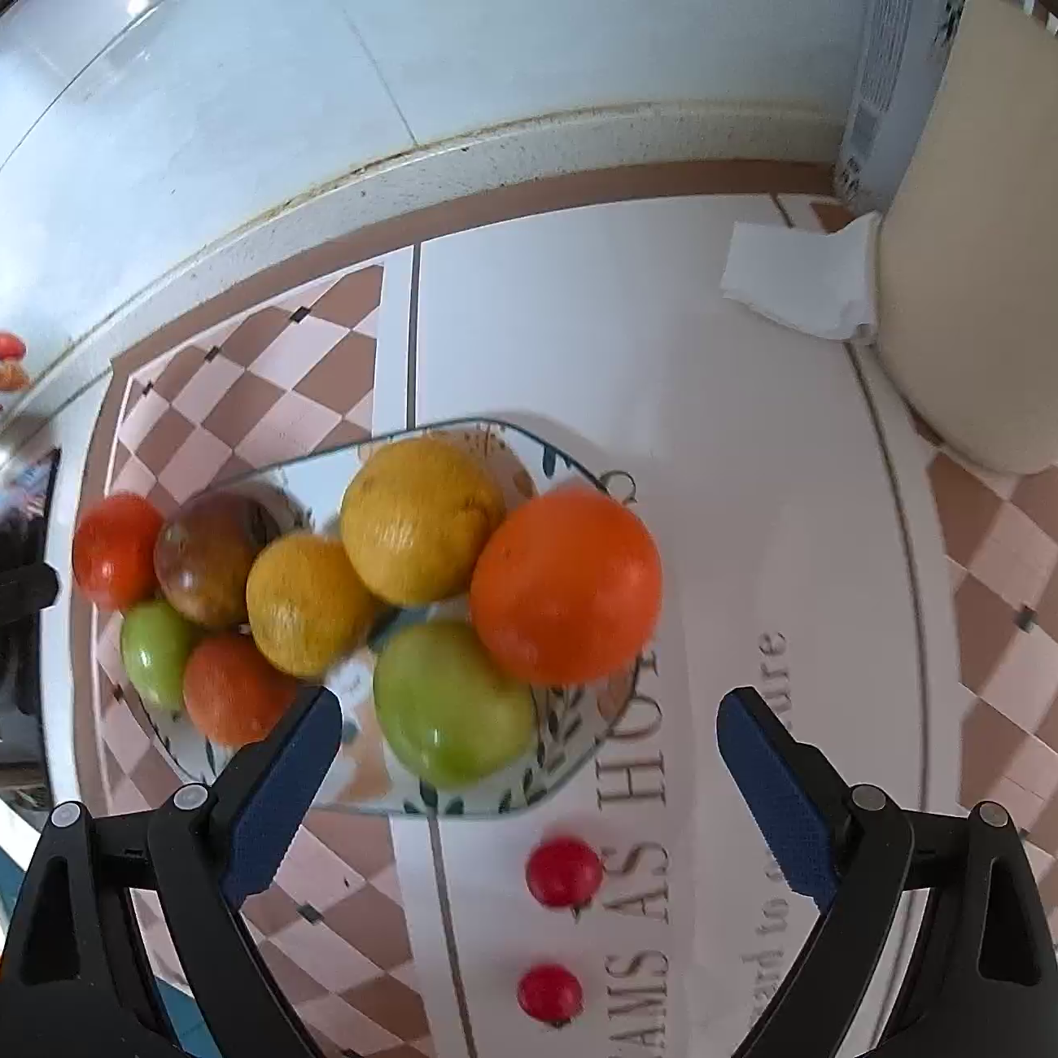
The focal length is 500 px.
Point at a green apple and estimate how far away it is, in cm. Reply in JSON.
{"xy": [450, 701], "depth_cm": 15.2}
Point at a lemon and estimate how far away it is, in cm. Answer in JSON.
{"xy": [421, 522], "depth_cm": 15.9}
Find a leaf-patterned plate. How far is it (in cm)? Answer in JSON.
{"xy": [499, 802], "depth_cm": 17.2}
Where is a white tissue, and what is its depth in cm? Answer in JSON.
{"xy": [800, 277], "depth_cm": 20.0}
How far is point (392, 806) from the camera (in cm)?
17.9
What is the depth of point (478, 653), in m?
0.160
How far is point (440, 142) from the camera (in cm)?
23.0
